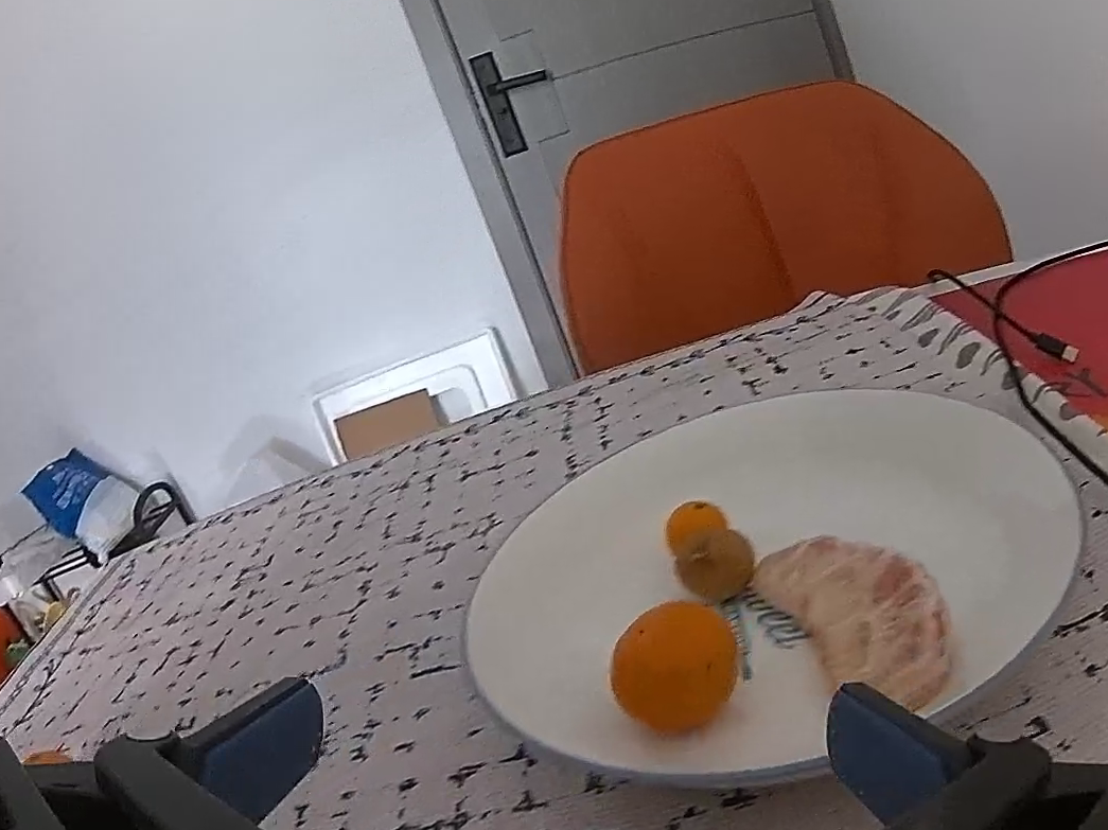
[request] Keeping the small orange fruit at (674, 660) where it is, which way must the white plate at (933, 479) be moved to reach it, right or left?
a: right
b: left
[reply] b
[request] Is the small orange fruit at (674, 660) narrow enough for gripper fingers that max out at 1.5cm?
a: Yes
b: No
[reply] b
